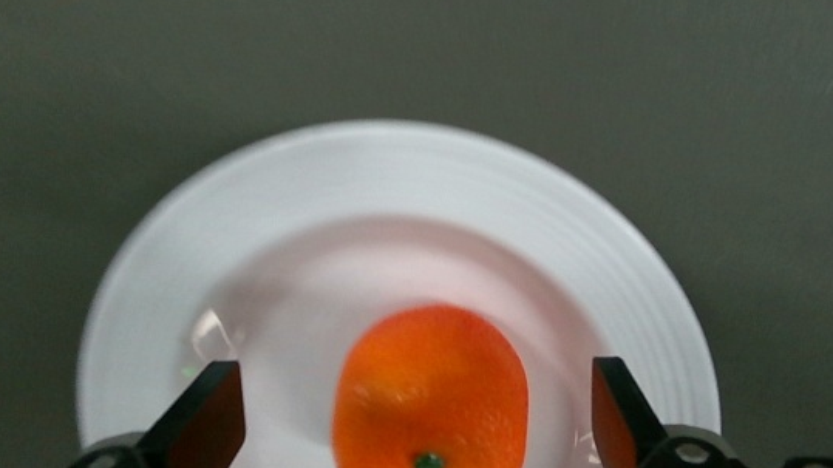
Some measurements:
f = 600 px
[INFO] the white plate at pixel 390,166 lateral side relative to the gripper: left
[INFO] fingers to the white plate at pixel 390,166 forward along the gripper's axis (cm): 3
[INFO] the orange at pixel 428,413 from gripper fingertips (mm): 8
